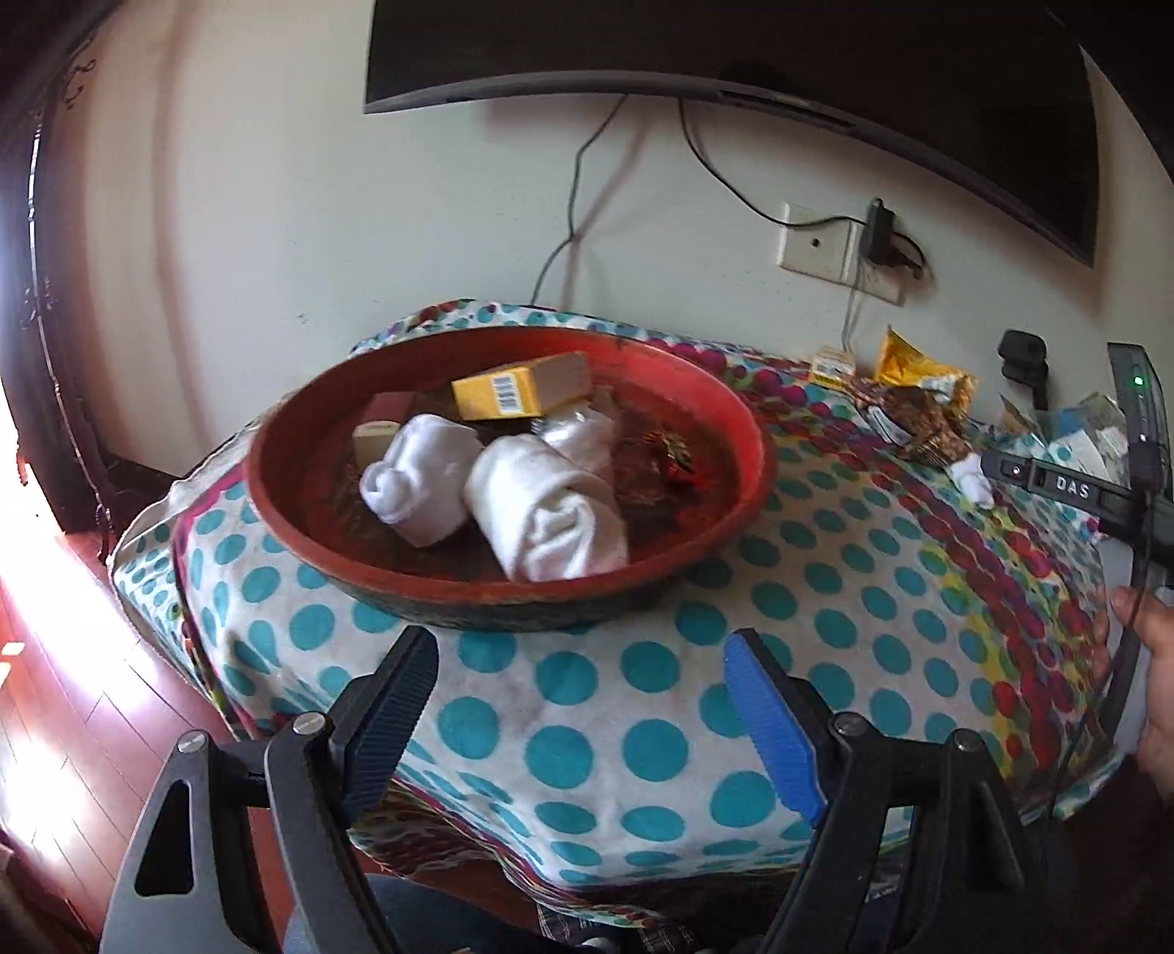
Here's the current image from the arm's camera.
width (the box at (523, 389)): 1.3 inches
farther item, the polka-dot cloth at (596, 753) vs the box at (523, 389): the box
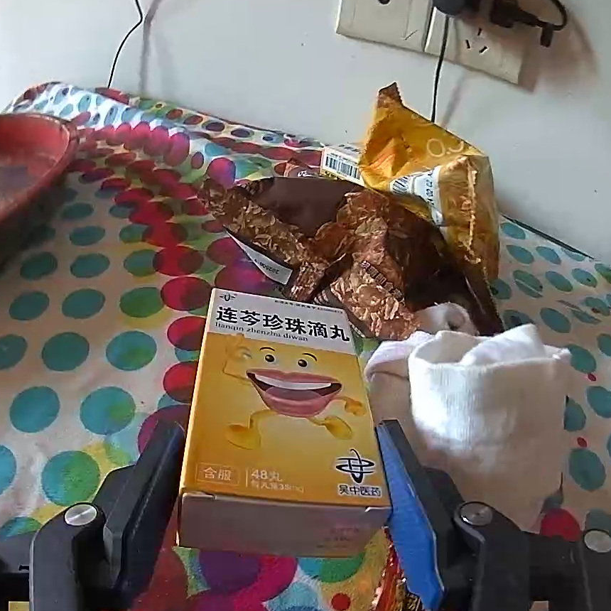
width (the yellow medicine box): 1.9 inches
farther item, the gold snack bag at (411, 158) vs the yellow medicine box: the gold snack bag
